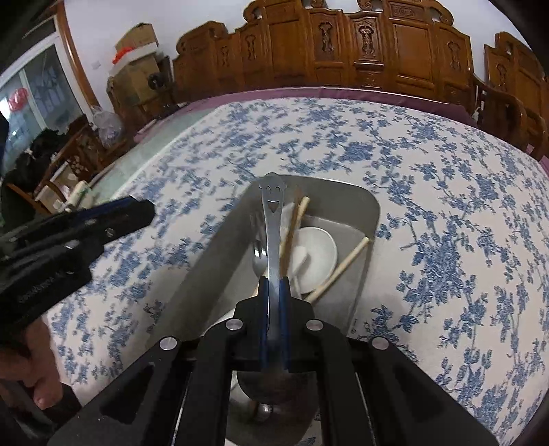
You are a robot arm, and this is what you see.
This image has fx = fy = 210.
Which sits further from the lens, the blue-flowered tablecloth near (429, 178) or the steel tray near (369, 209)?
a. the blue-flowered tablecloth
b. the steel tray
a. the blue-flowered tablecloth
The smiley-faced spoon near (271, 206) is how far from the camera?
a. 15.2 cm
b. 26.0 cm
a. 15.2 cm
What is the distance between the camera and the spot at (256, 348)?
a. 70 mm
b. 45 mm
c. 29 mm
a. 70 mm
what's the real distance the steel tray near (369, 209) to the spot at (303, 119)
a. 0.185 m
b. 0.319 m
b. 0.319 m
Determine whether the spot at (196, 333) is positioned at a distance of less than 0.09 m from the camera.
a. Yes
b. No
b. No
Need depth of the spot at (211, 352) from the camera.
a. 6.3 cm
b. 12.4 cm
a. 6.3 cm
